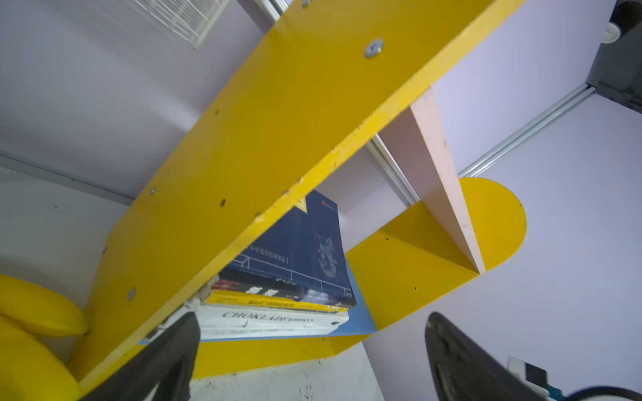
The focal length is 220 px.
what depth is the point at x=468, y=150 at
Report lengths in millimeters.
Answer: That's 690 millimeters.
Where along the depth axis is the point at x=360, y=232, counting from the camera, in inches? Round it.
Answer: Close to 32 inches.
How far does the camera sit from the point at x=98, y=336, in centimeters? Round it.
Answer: 22 centimeters or so.
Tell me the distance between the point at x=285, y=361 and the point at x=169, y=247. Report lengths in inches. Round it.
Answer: roughly 15 inches
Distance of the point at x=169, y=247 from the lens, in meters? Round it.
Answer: Its depth is about 0.19 meters.
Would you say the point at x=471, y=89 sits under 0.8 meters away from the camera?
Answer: Yep.
